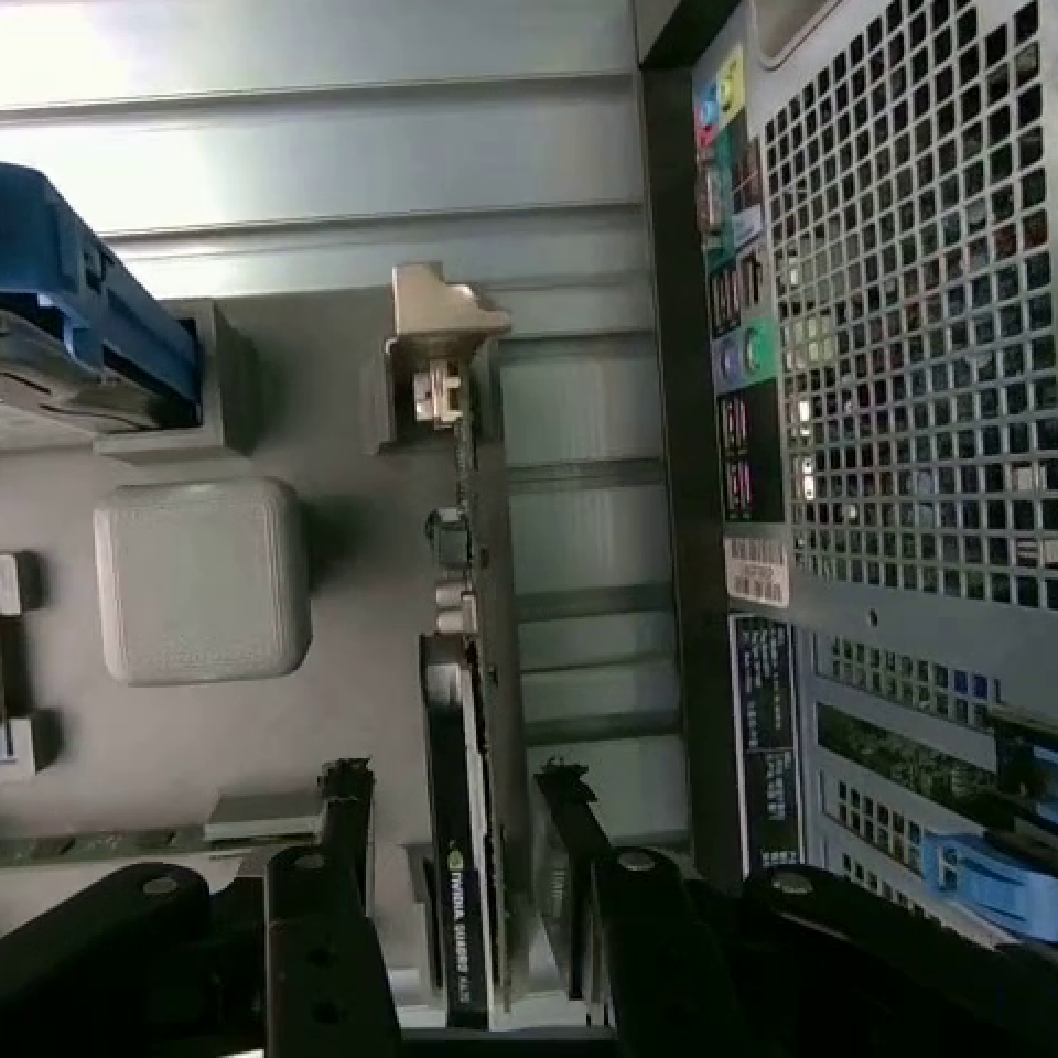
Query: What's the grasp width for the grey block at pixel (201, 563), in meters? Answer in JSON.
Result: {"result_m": 0.03}
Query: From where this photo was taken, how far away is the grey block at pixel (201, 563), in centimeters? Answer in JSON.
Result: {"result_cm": 12}
